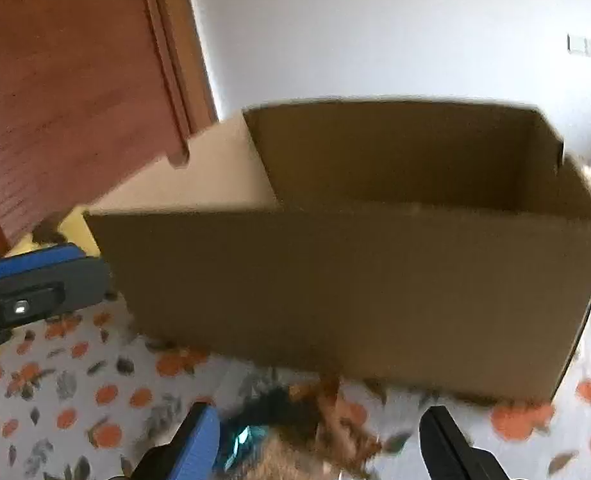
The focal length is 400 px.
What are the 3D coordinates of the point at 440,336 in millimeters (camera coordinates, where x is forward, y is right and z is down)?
(184, 72, 47)

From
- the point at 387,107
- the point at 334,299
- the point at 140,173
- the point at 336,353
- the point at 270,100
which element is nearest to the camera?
the point at 334,299

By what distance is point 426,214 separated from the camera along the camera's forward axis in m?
0.15

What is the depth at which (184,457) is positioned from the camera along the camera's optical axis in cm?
8.0

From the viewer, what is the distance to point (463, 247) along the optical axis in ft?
0.50

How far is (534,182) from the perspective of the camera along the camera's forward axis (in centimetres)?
27.1

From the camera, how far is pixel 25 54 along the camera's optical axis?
64.8 centimetres

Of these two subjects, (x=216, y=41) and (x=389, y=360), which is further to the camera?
(x=216, y=41)

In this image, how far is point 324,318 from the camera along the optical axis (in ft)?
0.68

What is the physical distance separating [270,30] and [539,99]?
4.470ft

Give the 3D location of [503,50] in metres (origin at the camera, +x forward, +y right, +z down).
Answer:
(1.491, 0.918, -0.916)

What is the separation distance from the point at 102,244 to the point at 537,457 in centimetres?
29.9

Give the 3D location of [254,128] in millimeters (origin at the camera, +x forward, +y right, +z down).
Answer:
(422, -45, -123)

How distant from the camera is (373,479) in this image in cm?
17.3

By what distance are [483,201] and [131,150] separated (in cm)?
91.4

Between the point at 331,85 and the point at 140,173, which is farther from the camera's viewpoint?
the point at 331,85

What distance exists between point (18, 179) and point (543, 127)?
0.88 meters

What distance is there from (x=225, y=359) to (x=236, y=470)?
0.10 meters

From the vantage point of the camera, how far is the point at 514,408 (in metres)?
0.19

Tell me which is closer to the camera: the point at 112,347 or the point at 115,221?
the point at 115,221

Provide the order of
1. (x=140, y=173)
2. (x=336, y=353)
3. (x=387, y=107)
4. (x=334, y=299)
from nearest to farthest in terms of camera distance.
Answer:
(x=334, y=299) → (x=336, y=353) → (x=140, y=173) → (x=387, y=107)

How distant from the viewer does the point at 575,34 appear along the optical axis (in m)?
1.28

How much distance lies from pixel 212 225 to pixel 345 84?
1890 mm
